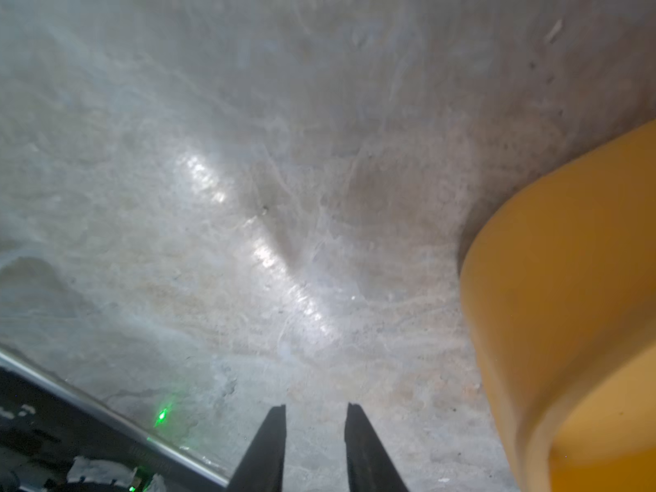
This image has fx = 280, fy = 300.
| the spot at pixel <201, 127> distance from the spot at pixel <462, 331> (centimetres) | 14 |
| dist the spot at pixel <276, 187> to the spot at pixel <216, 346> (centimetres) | 8 |
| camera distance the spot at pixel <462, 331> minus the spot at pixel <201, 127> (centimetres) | 5 |
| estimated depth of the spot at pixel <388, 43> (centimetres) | 8 |
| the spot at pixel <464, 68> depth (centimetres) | 9 |
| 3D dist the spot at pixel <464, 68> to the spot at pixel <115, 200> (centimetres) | 12 |
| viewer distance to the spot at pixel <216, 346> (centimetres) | 13 |
